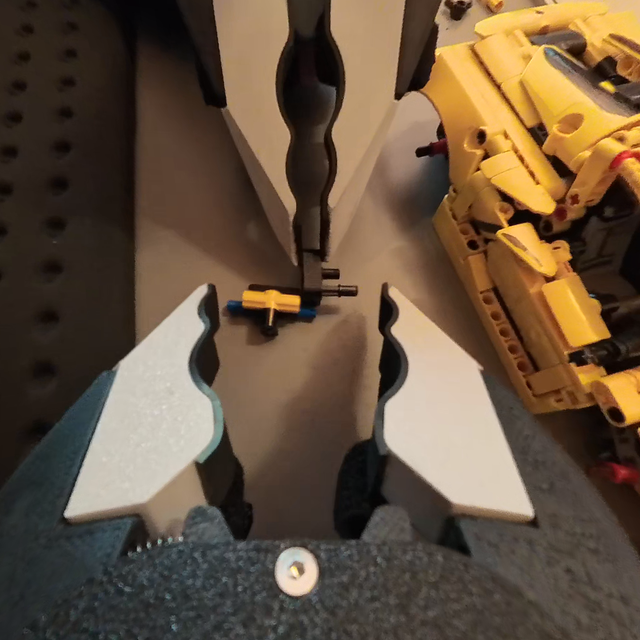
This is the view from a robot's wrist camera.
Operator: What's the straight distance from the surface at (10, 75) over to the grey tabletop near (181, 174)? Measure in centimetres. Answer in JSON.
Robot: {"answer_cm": 10}
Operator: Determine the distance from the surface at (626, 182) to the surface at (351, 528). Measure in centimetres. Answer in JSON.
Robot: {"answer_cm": 16}
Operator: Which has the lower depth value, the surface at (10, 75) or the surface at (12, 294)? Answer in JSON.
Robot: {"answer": "surface at (12, 294)"}
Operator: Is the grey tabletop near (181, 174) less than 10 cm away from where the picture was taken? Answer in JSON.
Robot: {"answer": false}
